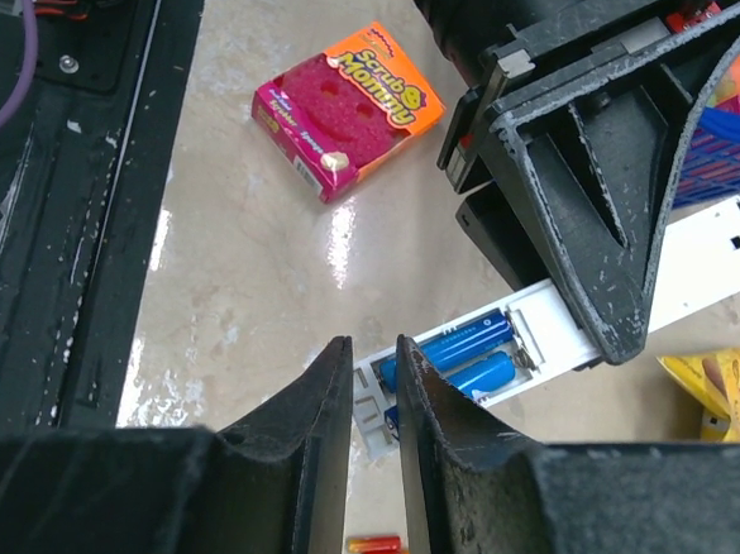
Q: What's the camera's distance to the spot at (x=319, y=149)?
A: 16.0 inches
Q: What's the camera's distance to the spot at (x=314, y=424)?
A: 3.2 inches
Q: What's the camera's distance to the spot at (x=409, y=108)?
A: 17.1 inches
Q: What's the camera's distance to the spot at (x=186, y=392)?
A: 15.1 inches
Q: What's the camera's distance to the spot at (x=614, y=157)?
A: 6.3 inches
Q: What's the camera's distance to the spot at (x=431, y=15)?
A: 7.7 inches
